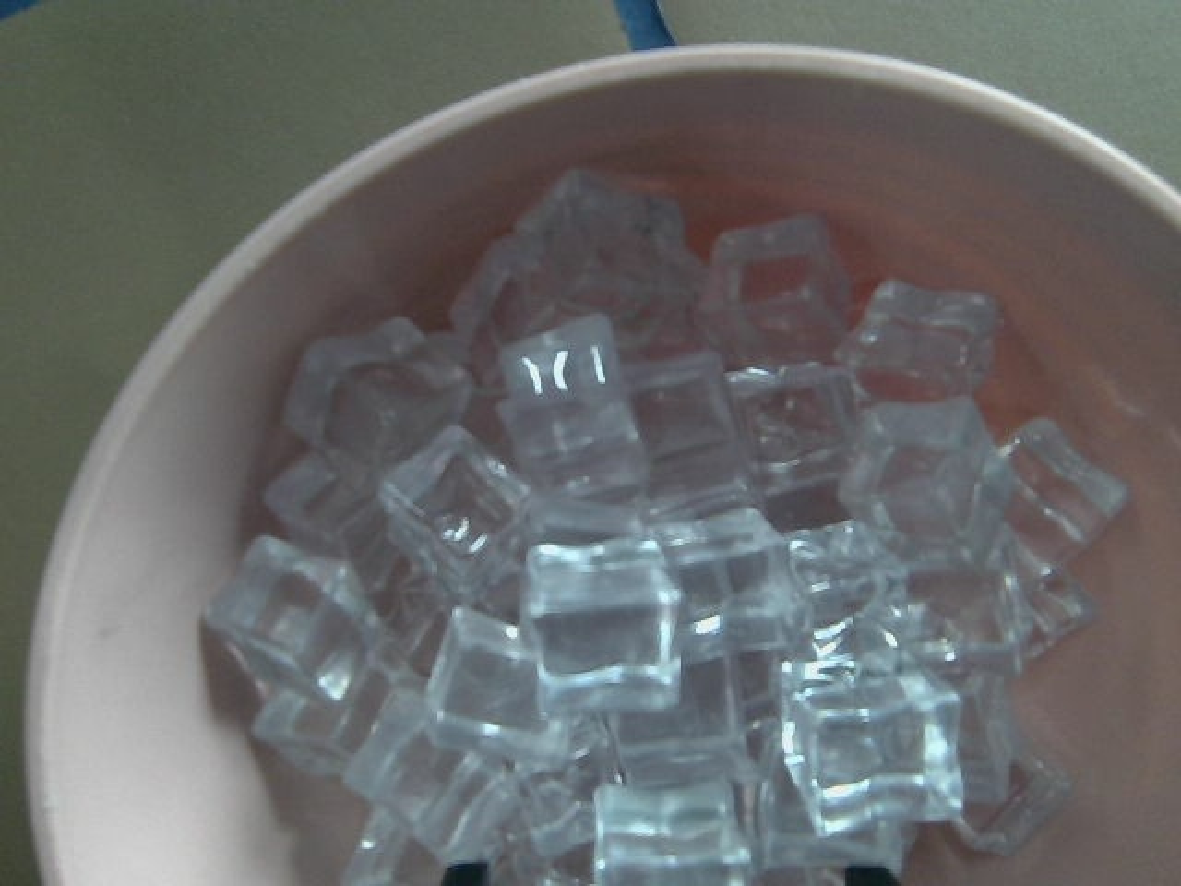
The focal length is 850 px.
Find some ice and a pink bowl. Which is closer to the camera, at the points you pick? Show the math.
Ice: at (919, 342), depth ≈ 16.3 cm
Pink bowl: at (949, 183), depth ≈ 13.2 cm
Depths: 13.2 < 16.3
Closer: pink bowl
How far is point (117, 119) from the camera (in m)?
0.206
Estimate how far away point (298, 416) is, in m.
0.154
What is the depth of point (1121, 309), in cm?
13.8
